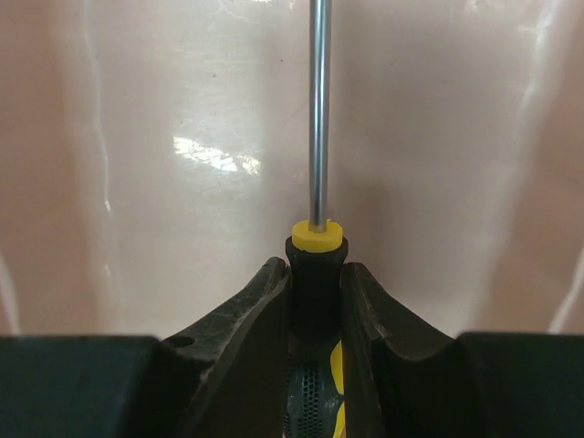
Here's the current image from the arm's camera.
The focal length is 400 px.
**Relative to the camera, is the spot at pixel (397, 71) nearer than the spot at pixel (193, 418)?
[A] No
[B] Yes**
[A] No

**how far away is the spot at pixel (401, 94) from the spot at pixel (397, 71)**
8 mm

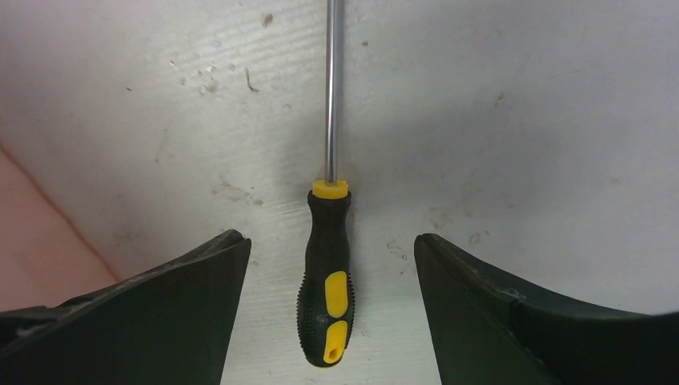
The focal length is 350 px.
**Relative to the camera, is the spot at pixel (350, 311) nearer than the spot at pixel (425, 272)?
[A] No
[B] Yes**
[A] No

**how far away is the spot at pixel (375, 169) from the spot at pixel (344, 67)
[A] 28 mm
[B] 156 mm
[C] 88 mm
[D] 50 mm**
[D] 50 mm

